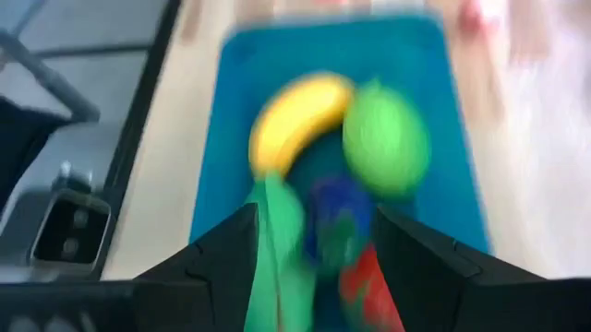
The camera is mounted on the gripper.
The physical length of the yellow banana near [302, 113] comes to roughly 8.7 cm.
Relative to the camera, the yellow banana near [302, 113] sits at a depth of 18.3 cm.
The width across the yellow banana near [302, 113] works out to 3.7 cm.
